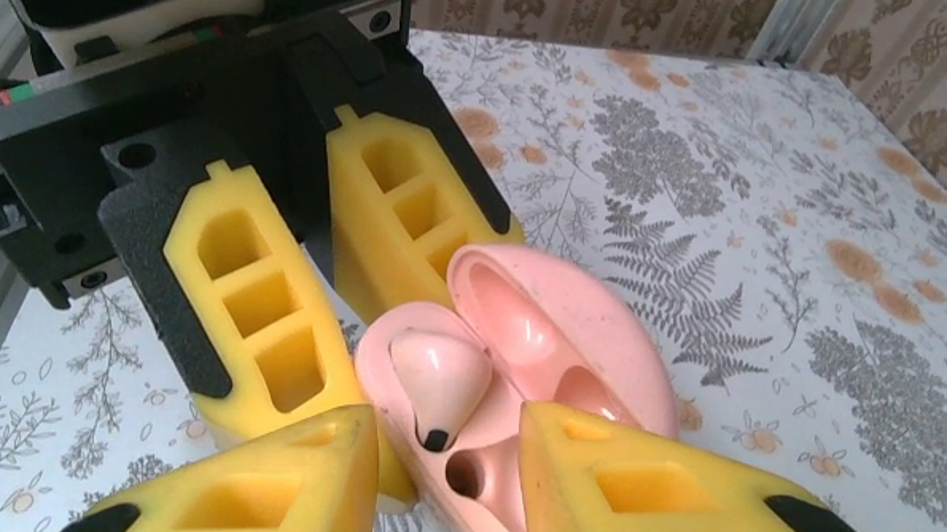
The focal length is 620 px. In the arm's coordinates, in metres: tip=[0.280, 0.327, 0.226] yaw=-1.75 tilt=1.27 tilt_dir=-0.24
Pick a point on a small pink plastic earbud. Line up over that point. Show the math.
Small pink plastic earbud: pixel (443, 370)
Where the gripper would land: (450, 432)
Offset right in the picture ≈ -0.001 m
Offset up in the picture ≈ 0.007 m
Picture right, in the arm's axes = (cos(yaw), sin(yaw)) = (cos(-1.75), sin(-1.75)) = (-0.178, -0.984)
Picture up, in the arm's axes = (-sin(yaw), cos(yaw)) = (0.984, -0.178)
Move = offset right · picture right + offset up · picture up = -0.001 · (-0.178, -0.984) + 0.007 · (0.984, -0.178) = (0.007, 0.000) m
Target = tip + move = (0.280, 0.327) + (0.007, 0.000) = (0.287, 0.327) m
Length of the move = √(0.007² + 0.000²) = 0.007 m
Lined up already (within 0.02 m)? 0.007 < 0.02, so yes
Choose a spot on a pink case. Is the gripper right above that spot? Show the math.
Pink case: pixel (562, 340)
Where the gripper would land: (450, 432)
Offset right in the picture ≈ 0.015 m
Offset up in the picture ≈ 0.010 m
Picture right, in the arm's axes = (cos(yaw), sin(yaw)) = (cos(-1.75), sin(-1.75)) = (-0.178, -0.984)
Picture up, in the arm's axes = (-sin(yaw), cos(yaw)) = (0.984, -0.178)
Move = offset right · picture right + offset up · picture up = 0.015 · (-0.178, -0.984) + 0.010 · (0.984, -0.178) = (0.007, -0.017) m
Target = tip + move = (0.280, 0.327) + (0.007, -0.017) = (0.287, 0.310) m
Length of the move = √(0.007² + (-0.017)²) = 0.018 m
Lined up (within 0.02 m)? 0.018 < 0.02, so yes
